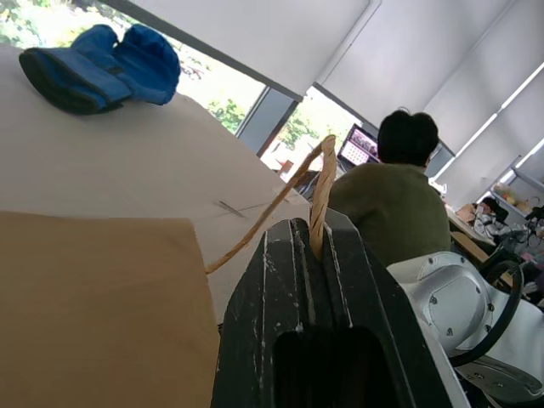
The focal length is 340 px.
Prompt: Find the distance between the spot at (107, 63) and the camera. Reply in plain English.
Response: 58.5 centimetres or so.

Prompt: Work out whether the spot at (493, 377) or the spot at (219, 222) is the more distant one. Reply in plain English.
Response: My answer is the spot at (219, 222).

Prompt: Estimate the real-world distance between the spot at (493, 377) and the spot at (320, 292). Reply in plain English.
Response: Approximately 27.5 centimetres.

Prompt: what is distance of the spot at (320, 292) to the camera
Reply in plain English.
Response: The camera is 6.3 centimetres from the spot at (320, 292).

Prompt: How far into the scene is the spot at (16, 87), counting from the camera? Reply in plain English.
Response: The spot at (16, 87) sits about 45.0 centimetres away.

Prompt: what depth is the spot at (518, 391) at
Reply in plain English.
Response: Roughly 25.3 centimetres from the viewpoint.

Prompt: Please tell me the depth of the spot at (78, 85) as seen from the camera. Reply in plain English.
Response: 49.1 centimetres or so.

